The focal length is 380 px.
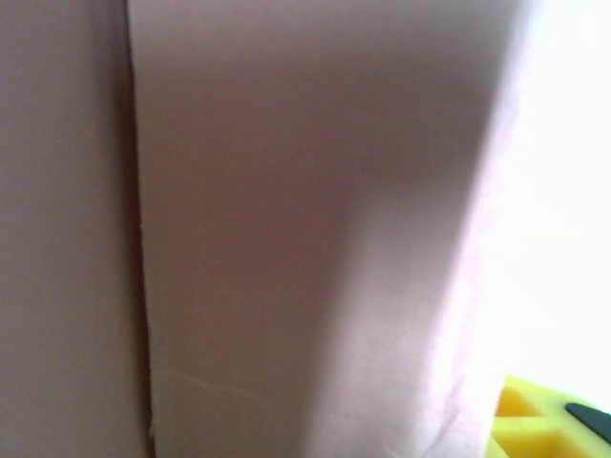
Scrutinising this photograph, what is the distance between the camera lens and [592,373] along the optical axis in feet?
0.444

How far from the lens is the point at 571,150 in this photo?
0.403 ft

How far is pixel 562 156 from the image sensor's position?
0.406 feet

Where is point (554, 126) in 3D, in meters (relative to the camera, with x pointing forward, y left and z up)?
(0.123, -0.082, 0.034)

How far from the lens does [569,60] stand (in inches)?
4.67

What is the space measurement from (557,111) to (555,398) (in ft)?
0.316

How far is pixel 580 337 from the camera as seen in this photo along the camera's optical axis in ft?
0.439

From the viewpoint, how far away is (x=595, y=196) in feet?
0.406

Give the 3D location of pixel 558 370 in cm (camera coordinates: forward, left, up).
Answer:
(13.8, -9.4, -5.3)

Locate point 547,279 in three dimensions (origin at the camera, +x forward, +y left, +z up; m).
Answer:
(0.132, -0.086, -0.018)

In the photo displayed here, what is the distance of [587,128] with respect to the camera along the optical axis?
0.121 meters

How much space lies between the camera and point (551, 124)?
123 mm

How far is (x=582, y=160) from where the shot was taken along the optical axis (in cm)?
12.3
